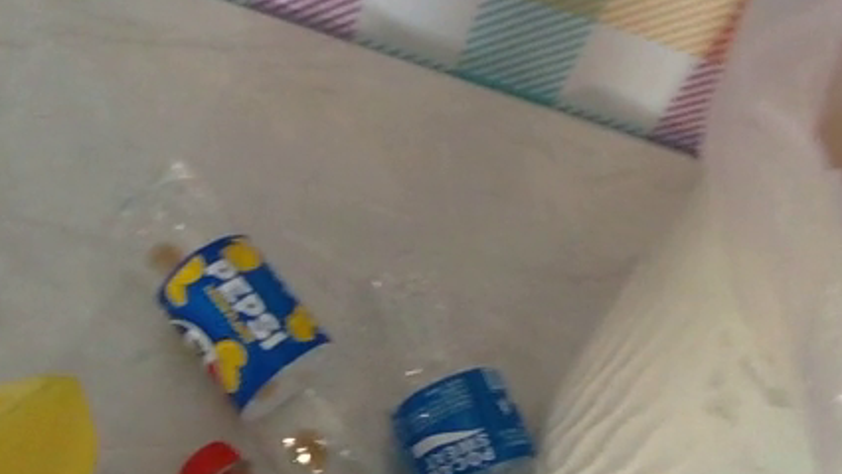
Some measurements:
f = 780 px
Horizontally, relative to the blue-labelled bottle @ (463,429), is the Pepsi bottle @ (240,322) left or right in the picture?
Left
To be placed on the Pepsi bottle @ (240,322), does the blue-labelled bottle @ (463,429) have to go down or up in the frame?
Up
Is 10 centimetres forward too far, in the sense that the gripper's fingertips would go past the Pepsi bottle @ (240,322)? Reply YES or NO.
NO
